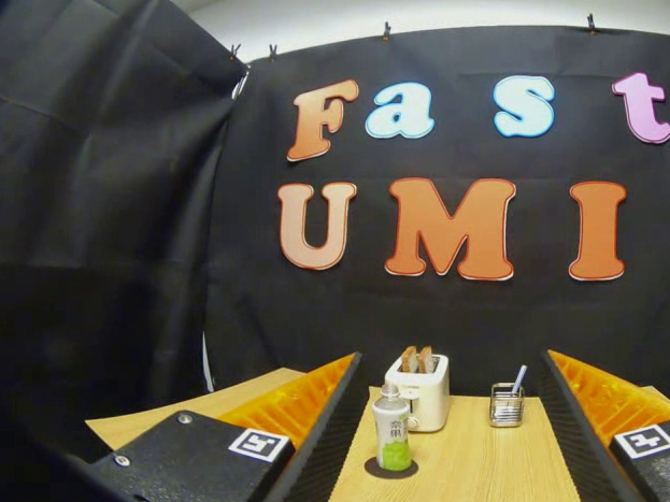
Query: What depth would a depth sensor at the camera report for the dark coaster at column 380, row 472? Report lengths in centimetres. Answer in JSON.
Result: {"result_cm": 50.4}
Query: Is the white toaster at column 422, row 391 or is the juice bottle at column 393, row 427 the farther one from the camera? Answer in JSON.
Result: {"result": "white toaster"}
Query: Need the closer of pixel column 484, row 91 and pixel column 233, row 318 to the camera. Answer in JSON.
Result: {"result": "pixel column 484, row 91"}
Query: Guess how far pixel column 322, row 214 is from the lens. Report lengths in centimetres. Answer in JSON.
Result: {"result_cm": 111.6}
